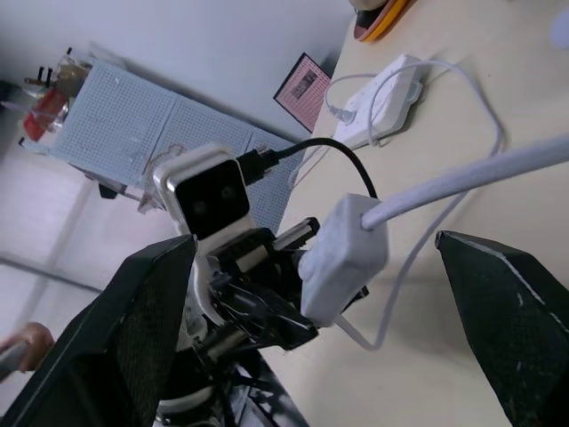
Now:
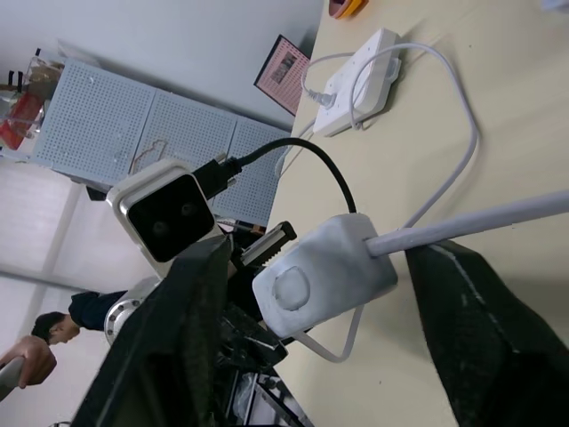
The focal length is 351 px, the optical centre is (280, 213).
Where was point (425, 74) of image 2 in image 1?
[444, 98]
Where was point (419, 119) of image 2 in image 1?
[436, 139]
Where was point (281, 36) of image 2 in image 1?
[304, 54]
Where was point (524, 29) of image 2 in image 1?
[541, 62]
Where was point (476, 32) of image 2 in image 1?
[495, 62]
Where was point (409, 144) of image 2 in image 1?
[424, 162]
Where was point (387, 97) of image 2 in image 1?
[406, 117]
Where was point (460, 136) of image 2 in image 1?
[474, 156]
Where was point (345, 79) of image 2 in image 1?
[366, 98]
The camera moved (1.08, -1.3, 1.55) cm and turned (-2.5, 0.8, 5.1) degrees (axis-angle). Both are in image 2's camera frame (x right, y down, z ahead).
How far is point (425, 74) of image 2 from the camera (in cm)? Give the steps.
In image 1: (444, 98)
Lens distortion: small
With the camera's turn undone = (444, 98) rotated by (2.5, -0.8, -5.1) degrees = (429, 67)
Shift in y = 67 - 74 = -7 px, too small to triangulate
Estimated depth: about 31.9 cm
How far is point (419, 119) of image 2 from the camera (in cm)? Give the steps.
In image 1: (436, 139)
Lens distortion: small
With the camera's turn undone = (436, 139) rotated by (2.5, -0.8, -5.1) degrees = (424, 110)
Shift in y = 110 - 119 = -9 px, too small to triangulate
Estimated depth: about 30.8 cm
